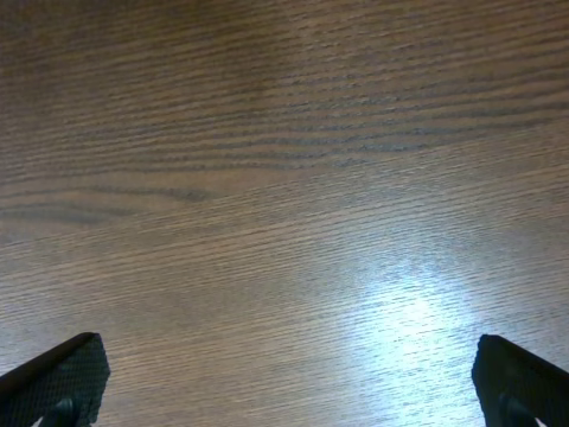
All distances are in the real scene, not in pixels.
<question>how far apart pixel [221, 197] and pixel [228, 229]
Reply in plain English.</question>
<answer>Straight line: 1.6 cm.</answer>
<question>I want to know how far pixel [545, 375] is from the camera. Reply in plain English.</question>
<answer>Estimated at 7.1 cm.</answer>
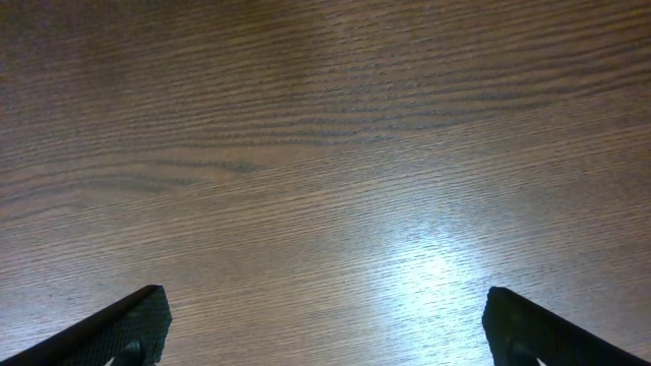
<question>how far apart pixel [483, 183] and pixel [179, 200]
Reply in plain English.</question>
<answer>Straight line: 17.5 cm.</answer>
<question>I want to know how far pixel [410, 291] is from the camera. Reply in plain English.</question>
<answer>Estimated at 20.9 cm.</answer>
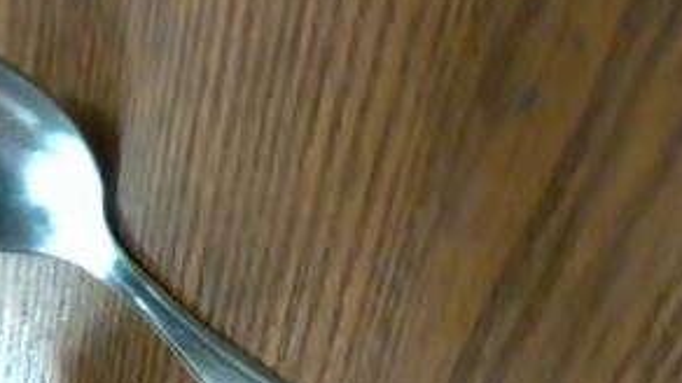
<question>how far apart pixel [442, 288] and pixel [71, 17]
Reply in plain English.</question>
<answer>Straight line: 5.3 cm.</answer>
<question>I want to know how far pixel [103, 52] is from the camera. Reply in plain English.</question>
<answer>Estimated at 8.7 cm.</answer>
